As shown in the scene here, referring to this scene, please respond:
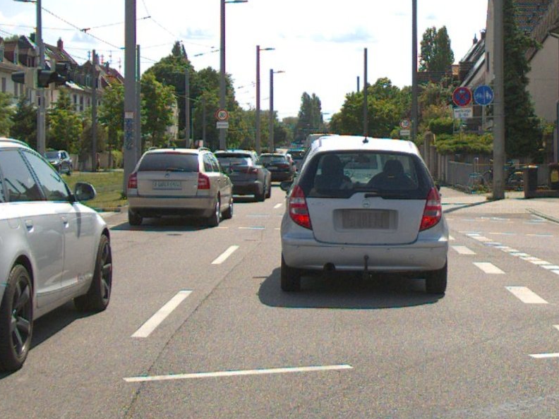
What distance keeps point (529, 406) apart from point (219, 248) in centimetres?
1034

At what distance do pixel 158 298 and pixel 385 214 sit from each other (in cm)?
230

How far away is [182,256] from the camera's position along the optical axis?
1533 centimetres

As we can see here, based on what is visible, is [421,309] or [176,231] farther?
[176,231]

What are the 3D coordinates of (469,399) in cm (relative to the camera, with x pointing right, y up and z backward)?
(111, -106, -669)

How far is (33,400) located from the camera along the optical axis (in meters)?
6.63

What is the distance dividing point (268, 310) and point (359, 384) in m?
3.04

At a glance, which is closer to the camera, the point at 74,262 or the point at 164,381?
the point at 164,381

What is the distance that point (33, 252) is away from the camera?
7887 mm

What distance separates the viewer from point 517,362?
7.89 m

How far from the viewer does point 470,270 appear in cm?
1386

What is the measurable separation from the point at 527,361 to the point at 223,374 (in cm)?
212

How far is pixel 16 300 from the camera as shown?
749cm

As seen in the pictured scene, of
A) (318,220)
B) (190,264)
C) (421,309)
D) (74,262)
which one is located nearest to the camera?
(74,262)

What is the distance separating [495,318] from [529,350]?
1.58 m

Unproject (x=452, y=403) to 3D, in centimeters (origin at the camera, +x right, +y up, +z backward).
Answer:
(99, -106, -657)

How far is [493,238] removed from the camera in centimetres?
1963

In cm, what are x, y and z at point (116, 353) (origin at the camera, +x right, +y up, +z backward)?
(-111, -94, -800)

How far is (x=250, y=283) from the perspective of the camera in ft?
40.5

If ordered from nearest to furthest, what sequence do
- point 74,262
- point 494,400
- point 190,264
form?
point 494,400
point 74,262
point 190,264

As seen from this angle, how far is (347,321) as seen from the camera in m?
9.48

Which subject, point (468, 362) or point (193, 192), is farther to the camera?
point (193, 192)

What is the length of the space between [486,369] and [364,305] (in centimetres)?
314
